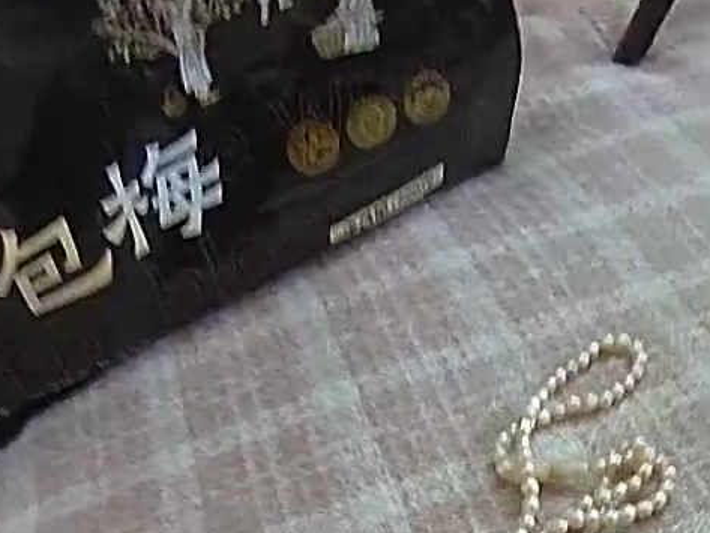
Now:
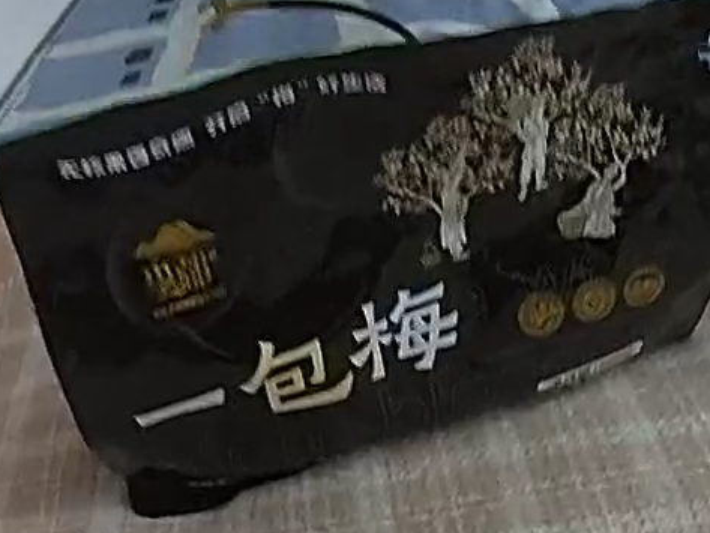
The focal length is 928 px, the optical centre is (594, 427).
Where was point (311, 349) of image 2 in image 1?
[58, 230]
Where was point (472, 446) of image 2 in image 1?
[266, 315]
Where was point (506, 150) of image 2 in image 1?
out of view
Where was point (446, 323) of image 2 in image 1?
[207, 177]
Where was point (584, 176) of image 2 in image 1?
out of view
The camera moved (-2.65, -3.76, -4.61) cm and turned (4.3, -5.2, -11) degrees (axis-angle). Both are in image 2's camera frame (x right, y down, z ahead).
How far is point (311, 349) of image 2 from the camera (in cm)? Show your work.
Match in image 1: (58, 230)
Lens distortion: too large to triangulate
Depth ≈ 28.6 cm
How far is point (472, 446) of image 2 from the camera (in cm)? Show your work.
Match in image 1: (266, 315)
Lens distortion: too large to triangulate
Depth ≈ 33.2 cm
